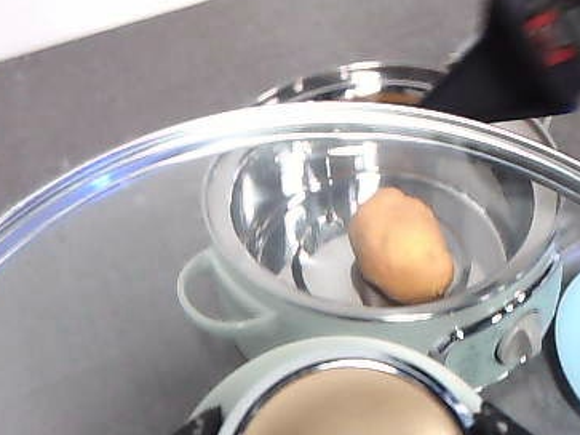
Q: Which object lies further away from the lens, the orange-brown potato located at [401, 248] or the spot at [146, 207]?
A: The spot at [146, 207] lies farther out.
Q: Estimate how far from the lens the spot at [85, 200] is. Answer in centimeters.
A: 18.4 cm, roughly.
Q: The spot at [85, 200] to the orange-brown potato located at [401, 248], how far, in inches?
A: ~12.5 in
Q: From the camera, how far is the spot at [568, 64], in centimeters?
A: Close to 36.3 cm.
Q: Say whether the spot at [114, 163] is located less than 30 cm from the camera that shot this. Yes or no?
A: yes
